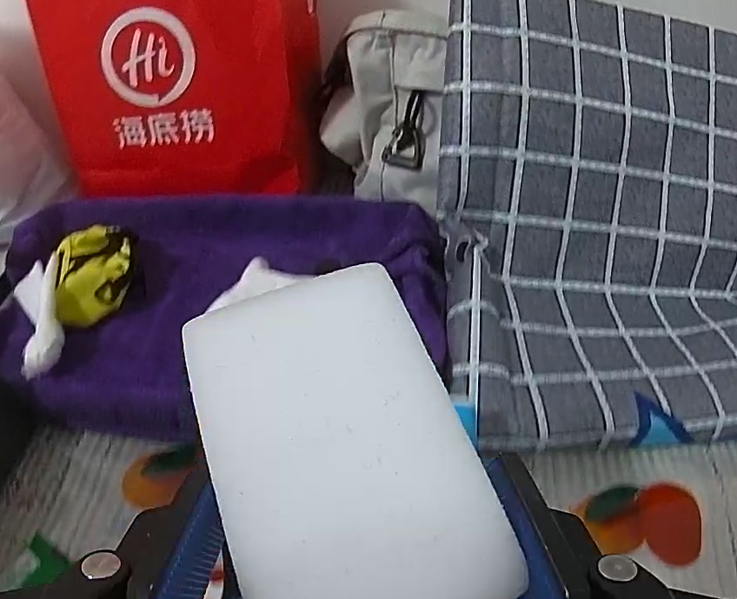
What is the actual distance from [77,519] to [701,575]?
345 mm

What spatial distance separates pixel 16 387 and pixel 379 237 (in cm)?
27.4

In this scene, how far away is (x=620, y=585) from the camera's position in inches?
2.62

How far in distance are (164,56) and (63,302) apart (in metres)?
0.203

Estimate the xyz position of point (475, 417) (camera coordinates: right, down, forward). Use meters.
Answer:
(0.051, 0.056, 0.245)

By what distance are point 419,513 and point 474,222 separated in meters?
0.278

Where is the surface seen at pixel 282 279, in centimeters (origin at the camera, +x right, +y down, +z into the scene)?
(-5.7, -1.3, 35.4)

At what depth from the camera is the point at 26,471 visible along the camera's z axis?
27.0 centimetres

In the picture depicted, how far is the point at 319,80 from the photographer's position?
465 mm

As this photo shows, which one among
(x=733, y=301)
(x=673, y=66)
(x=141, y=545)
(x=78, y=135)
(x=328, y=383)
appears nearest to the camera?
(x=141, y=545)

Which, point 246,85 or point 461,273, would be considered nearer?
point 461,273

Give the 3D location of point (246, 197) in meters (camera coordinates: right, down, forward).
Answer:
(-0.098, -0.083, 0.421)

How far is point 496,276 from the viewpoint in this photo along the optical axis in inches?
13.99

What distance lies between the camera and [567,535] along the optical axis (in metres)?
0.080

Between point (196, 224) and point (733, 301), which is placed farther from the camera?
point (196, 224)

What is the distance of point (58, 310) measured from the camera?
1.114 ft

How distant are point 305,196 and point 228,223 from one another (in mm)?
67

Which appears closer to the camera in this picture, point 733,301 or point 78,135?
point 733,301

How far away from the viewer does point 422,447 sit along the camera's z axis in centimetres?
10.0

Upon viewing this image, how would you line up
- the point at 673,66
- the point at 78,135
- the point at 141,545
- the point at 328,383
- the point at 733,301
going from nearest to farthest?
the point at 141,545 < the point at 328,383 < the point at 673,66 < the point at 733,301 < the point at 78,135

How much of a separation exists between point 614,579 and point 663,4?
54.1cm

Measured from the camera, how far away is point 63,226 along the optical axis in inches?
16.75

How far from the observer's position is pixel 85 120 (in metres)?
0.411
